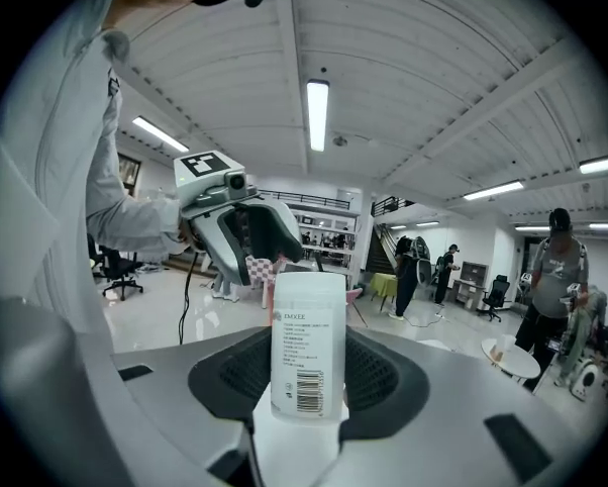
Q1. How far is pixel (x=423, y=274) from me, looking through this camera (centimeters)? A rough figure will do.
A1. 214 centimeters.

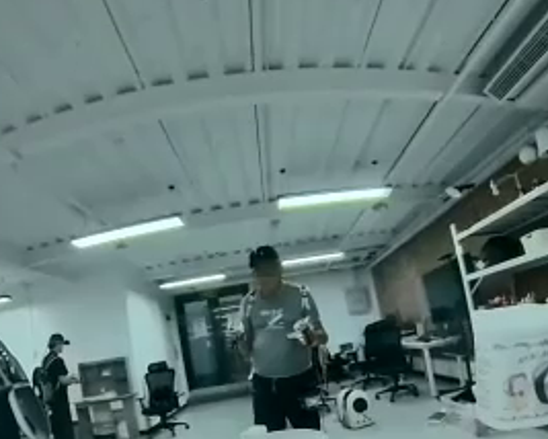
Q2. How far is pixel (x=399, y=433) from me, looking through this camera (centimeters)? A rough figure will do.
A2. 259 centimeters.

